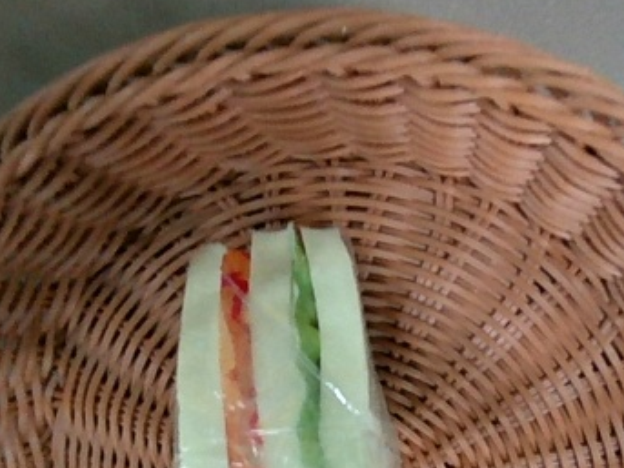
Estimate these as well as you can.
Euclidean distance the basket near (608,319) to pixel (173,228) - 14.0 centimeters.
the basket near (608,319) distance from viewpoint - 20.8 centimeters.
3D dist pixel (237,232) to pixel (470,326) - 7.9 centimeters.
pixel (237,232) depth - 22.8 centimeters.
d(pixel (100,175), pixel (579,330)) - 14.9 centimeters.
